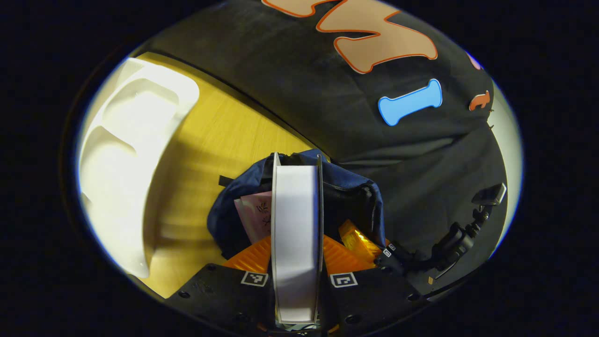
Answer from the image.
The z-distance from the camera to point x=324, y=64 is 26.1 centimetres.
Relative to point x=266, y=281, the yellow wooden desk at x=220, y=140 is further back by 26.2 centimetres.
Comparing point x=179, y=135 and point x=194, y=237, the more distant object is point x=179, y=135.
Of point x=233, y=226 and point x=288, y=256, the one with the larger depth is point x=233, y=226.
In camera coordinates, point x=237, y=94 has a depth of 40.4 centimetres.
